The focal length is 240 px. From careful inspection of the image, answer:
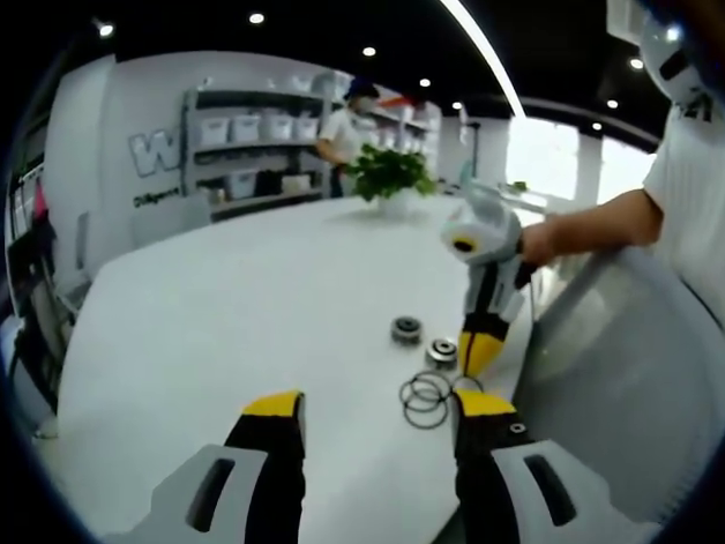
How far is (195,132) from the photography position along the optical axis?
56.76 inches

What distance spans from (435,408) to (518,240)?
19.3cm

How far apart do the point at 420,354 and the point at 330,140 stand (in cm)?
163.5

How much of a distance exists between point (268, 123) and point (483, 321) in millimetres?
2369

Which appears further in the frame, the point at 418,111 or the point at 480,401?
the point at 418,111

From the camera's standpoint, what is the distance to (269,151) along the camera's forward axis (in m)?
2.459

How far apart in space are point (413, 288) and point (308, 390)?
270 mm

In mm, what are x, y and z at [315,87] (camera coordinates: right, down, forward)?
(-554, -2113, 2191)

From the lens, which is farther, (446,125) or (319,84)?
(446,125)

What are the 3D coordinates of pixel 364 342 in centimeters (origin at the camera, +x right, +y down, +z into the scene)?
(0.2, 8.9, 30.2)

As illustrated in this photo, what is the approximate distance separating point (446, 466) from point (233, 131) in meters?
2.329

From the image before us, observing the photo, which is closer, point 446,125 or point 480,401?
point 480,401

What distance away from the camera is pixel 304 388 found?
231mm

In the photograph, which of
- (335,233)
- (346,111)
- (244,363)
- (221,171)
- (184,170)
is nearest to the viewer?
(244,363)

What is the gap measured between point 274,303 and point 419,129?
4523 millimetres

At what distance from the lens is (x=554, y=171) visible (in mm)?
3440

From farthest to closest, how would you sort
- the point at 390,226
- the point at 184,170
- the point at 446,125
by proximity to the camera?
1. the point at 446,125
2. the point at 184,170
3. the point at 390,226

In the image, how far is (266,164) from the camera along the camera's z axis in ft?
8.200

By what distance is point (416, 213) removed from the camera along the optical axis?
1.104 m

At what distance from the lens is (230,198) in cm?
207.5

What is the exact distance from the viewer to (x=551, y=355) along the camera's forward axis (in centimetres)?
24.6

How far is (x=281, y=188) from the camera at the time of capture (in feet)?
7.626

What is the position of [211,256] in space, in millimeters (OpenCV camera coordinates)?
(-413, -44, 582)
